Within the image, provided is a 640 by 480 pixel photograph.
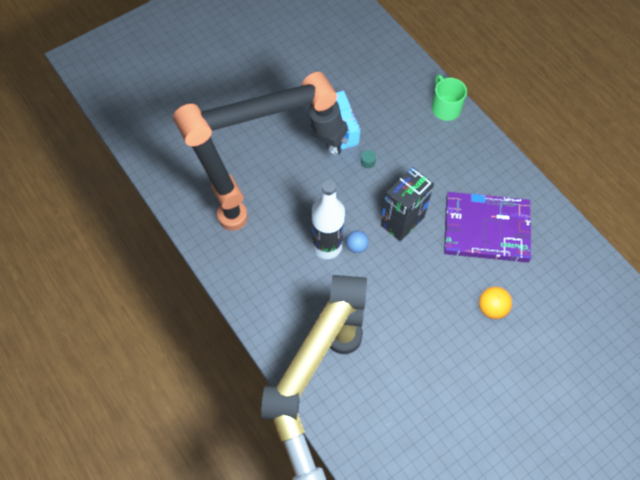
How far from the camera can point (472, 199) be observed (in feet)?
6.31

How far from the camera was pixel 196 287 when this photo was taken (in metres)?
2.56

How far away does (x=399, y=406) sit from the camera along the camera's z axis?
1716mm

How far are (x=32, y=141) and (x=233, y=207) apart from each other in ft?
4.45

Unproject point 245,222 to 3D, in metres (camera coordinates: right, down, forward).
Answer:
(-0.191, -0.045, 1.910)

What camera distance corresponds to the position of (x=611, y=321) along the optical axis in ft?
5.93

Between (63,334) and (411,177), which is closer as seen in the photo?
(411,177)

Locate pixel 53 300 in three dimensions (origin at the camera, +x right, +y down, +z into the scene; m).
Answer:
(-0.905, 0.205, 2.533)

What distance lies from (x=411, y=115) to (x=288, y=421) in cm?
95.7

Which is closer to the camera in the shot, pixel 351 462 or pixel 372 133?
pixel 351 462

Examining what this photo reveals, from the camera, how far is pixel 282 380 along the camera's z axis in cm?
153.9

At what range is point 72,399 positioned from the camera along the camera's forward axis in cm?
238.6

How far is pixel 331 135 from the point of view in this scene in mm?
1758

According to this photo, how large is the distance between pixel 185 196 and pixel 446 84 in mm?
771

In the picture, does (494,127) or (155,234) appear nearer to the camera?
(494,127)

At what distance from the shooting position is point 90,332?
2.48 metres

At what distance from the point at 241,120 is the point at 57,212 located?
1.38 meters
